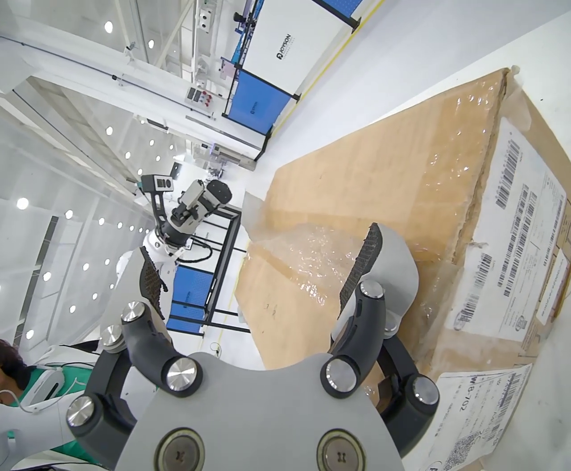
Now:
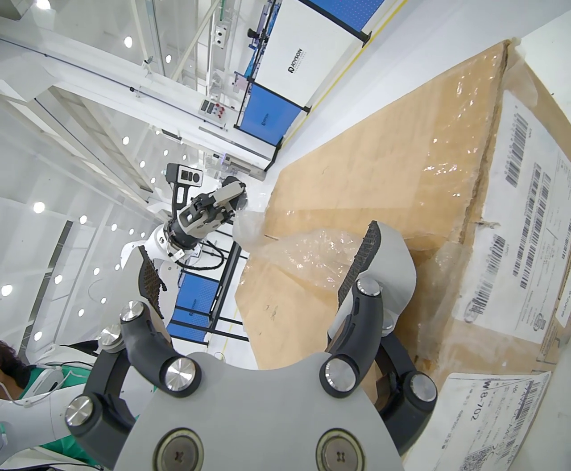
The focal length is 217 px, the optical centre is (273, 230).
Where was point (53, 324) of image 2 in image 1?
[44, 322]
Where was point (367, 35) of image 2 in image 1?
[357, 21]
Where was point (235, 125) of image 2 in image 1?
[223, 113]
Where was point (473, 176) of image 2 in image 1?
[467, 201]
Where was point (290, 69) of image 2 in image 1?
[278, 56]
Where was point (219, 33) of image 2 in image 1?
[204, 16]
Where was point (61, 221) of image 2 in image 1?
[46, 216]
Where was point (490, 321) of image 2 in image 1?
[476, 327]
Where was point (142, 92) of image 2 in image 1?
[125, 81]
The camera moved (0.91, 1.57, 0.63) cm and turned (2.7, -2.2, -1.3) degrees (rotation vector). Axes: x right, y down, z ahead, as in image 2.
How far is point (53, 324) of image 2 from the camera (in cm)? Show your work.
In image 1: (44, 322)
Lens distortion: too large to triangulate
Depth ≈ 397.3 cm
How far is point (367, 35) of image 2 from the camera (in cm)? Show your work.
In image 1: (357, 21)
Lens distortion: too large to triangulate
Depth ≈ 230.7 cm
